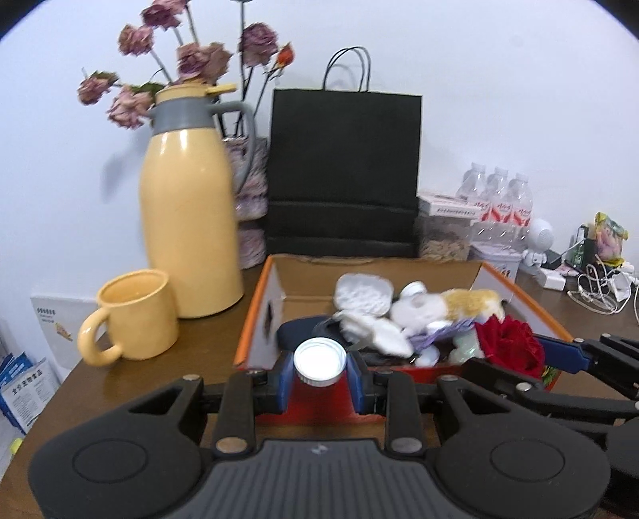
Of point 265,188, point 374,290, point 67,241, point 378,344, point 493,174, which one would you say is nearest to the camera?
point 378,344

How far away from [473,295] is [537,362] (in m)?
0.179

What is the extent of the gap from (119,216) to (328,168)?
0.528 meters

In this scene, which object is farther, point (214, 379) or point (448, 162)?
point (448, 162)

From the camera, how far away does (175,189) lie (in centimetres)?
31.1

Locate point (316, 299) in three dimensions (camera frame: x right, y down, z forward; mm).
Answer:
(-6, 16, 427)

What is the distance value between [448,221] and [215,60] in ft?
1.486

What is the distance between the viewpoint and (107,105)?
47.1 cm

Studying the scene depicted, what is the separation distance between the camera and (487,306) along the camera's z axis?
279 mm

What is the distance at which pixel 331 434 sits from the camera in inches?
8.98

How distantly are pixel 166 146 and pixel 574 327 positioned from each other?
674 mm

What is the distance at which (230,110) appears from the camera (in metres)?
0.317

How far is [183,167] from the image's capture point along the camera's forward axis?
1.011 feet

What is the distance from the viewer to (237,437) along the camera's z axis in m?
0.063

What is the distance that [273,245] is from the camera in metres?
0.516

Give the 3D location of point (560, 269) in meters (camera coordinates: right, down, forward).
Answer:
(0.624, -0.050, 0.582)

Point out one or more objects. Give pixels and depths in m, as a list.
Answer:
- white bottle cap (320, 361): 0.149 m
- orange cardboard box (256, 319): 0.267 m
- yellow jug (190, 224): 0.334 m
- black paper bag (344, 172): 0.464 m
- yellow mug (138, 315): 0.276 m

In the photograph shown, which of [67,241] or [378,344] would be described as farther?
[67,241]
